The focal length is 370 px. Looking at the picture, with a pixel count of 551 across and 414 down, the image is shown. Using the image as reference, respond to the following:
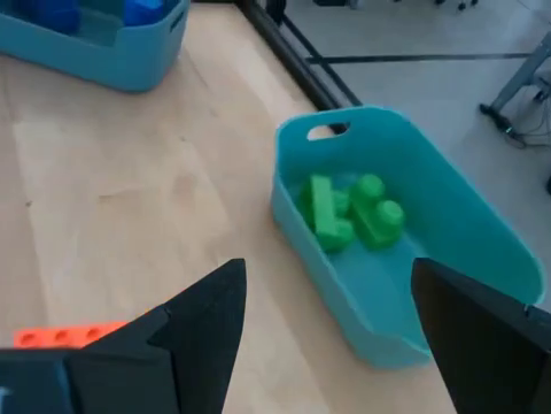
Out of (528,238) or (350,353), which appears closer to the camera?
(350,353)

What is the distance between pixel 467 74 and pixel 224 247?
2.773 metres

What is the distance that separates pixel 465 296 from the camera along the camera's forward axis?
0.076 meters

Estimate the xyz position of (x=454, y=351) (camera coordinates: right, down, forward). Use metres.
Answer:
(0.040, 0.032, 0.081)

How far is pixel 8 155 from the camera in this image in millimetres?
299

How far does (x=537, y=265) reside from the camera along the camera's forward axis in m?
0.250

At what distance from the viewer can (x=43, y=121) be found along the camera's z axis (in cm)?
32.8

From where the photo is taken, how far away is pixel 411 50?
8.266 feet

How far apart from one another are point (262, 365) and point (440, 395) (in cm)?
13.3

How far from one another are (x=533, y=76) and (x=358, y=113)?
7.938 ft

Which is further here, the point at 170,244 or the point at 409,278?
the point at 409,278

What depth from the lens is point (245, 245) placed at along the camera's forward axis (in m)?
0.301

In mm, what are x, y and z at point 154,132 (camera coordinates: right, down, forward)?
(-112, -69, 351)

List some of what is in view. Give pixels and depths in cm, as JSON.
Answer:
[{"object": "orange block", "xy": [69, 337], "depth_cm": 21.2}, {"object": "teal bin", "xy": [475, 248], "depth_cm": 29.2}]

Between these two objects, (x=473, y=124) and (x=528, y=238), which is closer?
(x=528, y=238)

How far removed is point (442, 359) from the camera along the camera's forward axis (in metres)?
0.086

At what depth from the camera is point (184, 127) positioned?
0.365 m

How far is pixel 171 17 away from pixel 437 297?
34.3 centimetres
